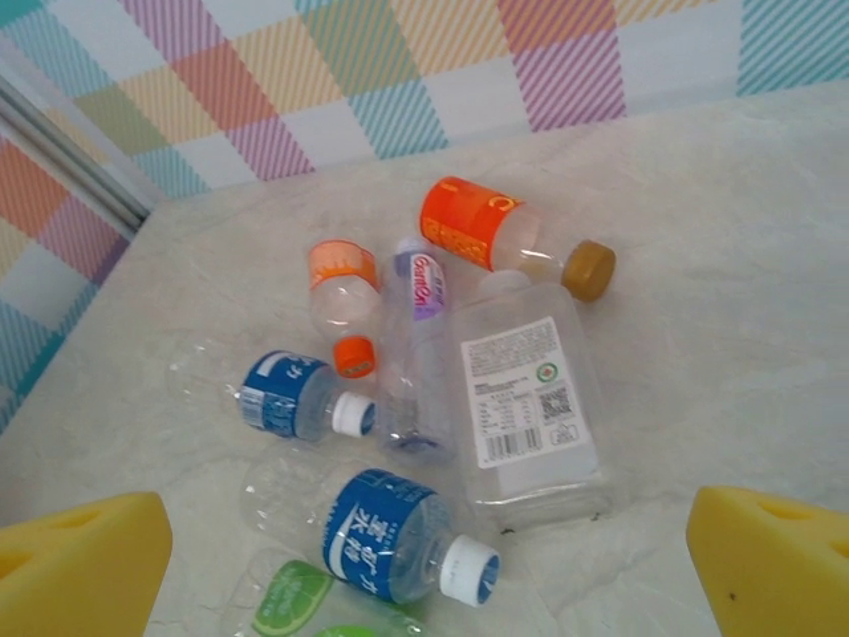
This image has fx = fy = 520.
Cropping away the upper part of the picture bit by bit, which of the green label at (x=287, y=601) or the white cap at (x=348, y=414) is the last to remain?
the green label
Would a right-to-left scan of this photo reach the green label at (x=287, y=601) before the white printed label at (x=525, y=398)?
no
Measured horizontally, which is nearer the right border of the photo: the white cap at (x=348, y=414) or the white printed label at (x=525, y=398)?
the white printed label
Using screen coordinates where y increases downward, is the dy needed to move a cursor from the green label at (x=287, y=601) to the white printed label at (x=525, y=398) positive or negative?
negative
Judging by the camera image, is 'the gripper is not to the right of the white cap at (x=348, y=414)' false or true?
false
